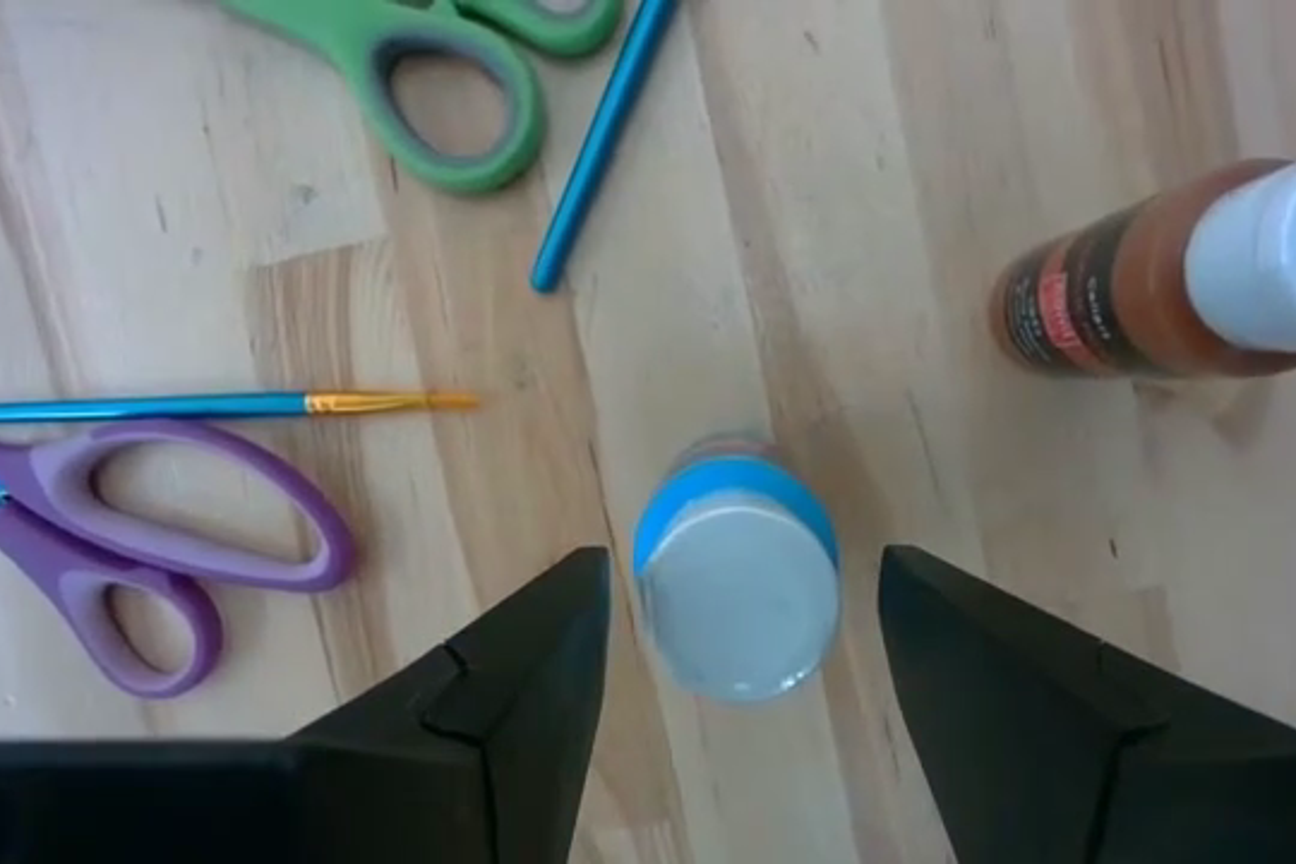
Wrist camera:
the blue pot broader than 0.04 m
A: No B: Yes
A: No
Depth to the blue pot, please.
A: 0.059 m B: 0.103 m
B: 0.103 m
